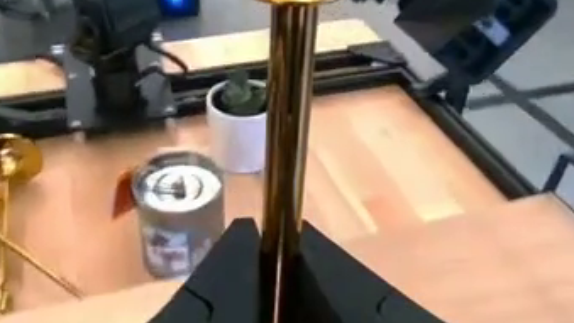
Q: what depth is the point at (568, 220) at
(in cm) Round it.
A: ~36 cm
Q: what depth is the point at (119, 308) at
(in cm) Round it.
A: ~28 cm
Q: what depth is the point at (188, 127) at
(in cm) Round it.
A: ~64 cm
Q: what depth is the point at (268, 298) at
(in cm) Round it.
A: ~9 cm
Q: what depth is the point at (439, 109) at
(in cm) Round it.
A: ~69 cm
